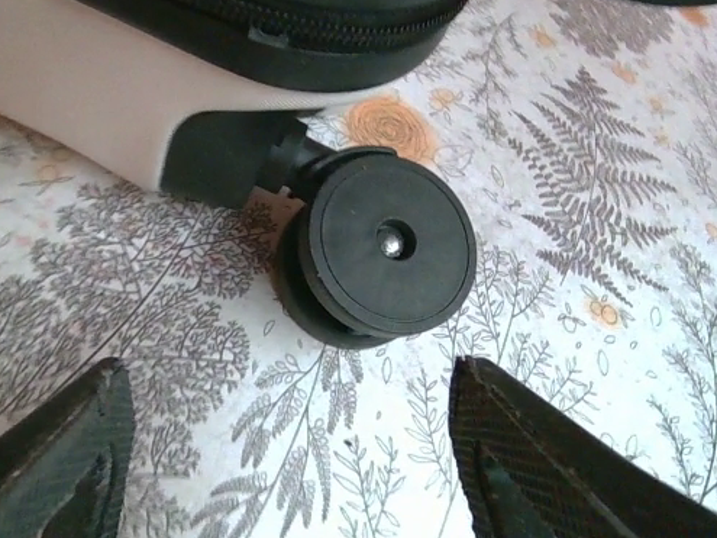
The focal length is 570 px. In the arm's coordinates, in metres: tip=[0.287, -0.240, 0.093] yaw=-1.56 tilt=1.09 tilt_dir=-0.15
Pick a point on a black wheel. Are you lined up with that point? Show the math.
Black wheel: pixel (384, 248)
Where the gripper would land if lowered vertically: (206, 468)
Gap right in the image ≈ 0.044 m
Gap up in the image ≈ 0.059 m
Image right, in the arm's axes = (cos(yaw), sin(yaw)) = (cos(-1.56), sin(-1.56)) = (0.011, -1.000)
Image up, in the arm's axes = (-sin(yaw), cos(yaw)) = (1.000, 0.011)
Move = gap right · image right + gap up · image up = 0.044 · (0.011, -1.000) + 0.059 · (1.000, 0.011) = (0.059, -0.043) m
Goal = tip + move = (0.287, -0.240) + (0.059, -0.043) = (0.346, -0.283) m
Length of the move = √(0.059² + (-0.043)²) = 0.073 m
Lined up (within 0.02 m)? 0.073 ≥ 0.02, so no
